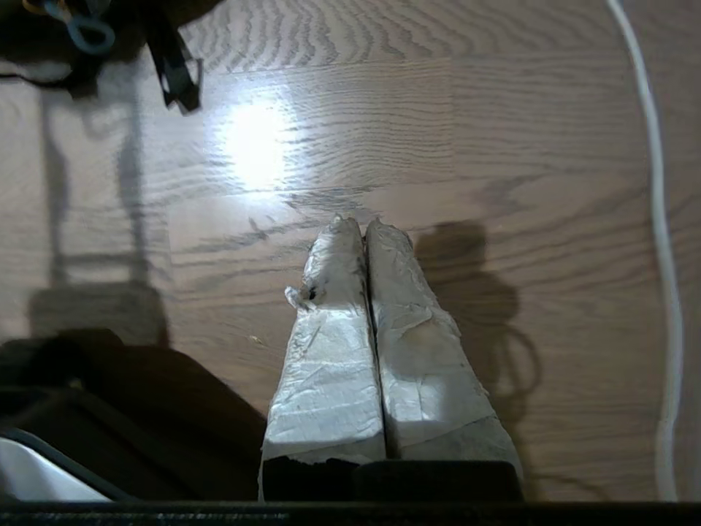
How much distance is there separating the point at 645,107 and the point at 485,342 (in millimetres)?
305

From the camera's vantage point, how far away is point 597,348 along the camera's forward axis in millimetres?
560

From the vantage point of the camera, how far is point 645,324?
557mm

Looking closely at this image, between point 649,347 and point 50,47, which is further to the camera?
point 649,347

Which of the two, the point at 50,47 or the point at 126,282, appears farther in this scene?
the point at 126,282

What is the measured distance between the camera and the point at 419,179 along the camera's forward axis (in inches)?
20.66

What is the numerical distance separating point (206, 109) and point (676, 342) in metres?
0.60

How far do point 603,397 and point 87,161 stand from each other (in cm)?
65.6

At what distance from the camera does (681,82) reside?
516 millimetres

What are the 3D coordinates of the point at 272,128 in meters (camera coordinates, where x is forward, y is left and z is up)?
(0.512, 0.087, 0.147)

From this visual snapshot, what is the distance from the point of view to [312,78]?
0.51 metres

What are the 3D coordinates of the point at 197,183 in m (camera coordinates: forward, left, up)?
(0.518, 0.172, 0.089)

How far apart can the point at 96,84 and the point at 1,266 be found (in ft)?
0.78

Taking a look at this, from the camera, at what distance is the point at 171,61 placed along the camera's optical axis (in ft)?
1.62

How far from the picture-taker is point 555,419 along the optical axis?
1.879 ft

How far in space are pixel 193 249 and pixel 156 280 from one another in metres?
0.06

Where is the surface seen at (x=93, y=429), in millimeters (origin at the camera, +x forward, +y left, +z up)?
(337, 193, -125)

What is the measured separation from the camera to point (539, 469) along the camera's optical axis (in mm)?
583

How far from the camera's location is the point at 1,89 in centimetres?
49.5

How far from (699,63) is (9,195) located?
30.17 inches
